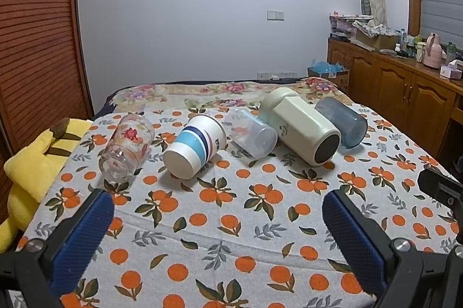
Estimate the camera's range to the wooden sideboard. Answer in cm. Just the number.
133.3
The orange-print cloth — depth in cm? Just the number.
25.5
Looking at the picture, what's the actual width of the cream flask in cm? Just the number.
7.5
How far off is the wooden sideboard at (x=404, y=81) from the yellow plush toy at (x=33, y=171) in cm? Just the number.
193.5
